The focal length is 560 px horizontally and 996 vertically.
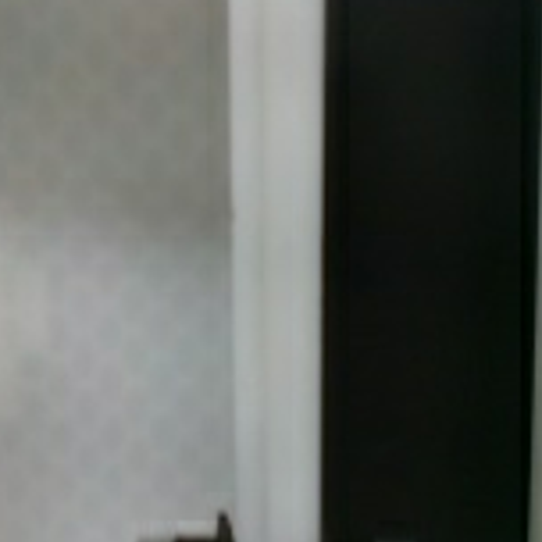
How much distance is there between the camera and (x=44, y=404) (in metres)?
0.144

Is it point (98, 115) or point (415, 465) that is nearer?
point (98, 115)

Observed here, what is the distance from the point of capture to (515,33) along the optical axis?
0.151 meters

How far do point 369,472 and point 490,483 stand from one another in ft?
0.108

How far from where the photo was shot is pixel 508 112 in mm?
153

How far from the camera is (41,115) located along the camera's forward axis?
13.8cm

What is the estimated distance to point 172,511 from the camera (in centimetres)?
14.4

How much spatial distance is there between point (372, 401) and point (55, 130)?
97mm

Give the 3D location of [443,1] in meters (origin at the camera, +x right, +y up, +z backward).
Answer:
(0.046, 0.040, -0.154)

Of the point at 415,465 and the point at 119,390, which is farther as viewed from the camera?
the point at 415,465

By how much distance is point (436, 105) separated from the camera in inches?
6.15

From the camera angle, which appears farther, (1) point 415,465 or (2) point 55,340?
(1) point 415,465

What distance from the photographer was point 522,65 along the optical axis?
0.151 metres

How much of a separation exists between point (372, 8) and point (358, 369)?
0.188ft

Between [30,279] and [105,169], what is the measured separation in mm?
26

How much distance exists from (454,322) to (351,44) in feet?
0.171

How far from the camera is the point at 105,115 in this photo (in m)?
0.138

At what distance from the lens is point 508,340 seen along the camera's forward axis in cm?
15.7

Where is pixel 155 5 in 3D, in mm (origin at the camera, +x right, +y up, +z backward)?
(-28, 36, -135)

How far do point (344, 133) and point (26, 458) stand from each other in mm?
100

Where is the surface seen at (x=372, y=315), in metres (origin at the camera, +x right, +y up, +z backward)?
(0.029, -0.007, -0.164)
